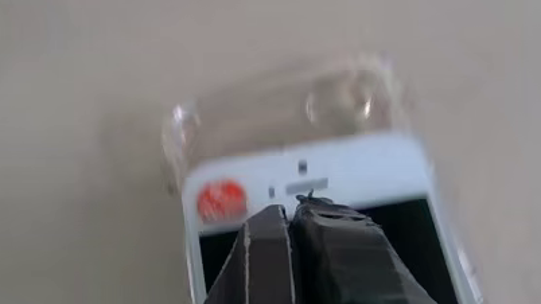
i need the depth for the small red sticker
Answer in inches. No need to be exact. 5
